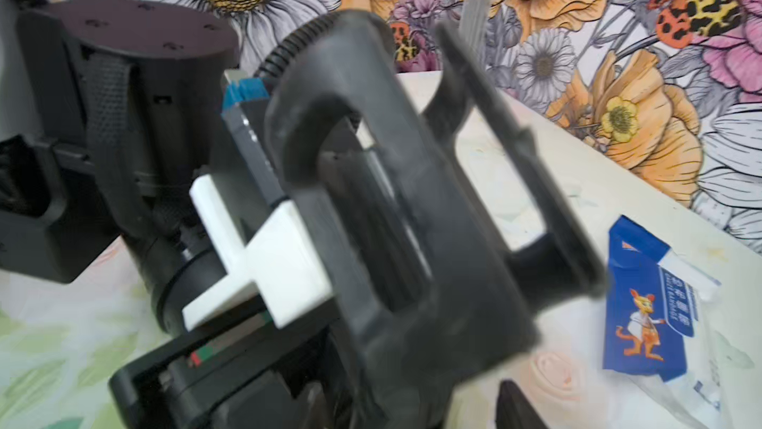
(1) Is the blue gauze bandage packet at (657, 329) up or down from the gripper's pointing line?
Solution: down
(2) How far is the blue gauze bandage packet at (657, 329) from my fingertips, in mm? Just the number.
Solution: 243
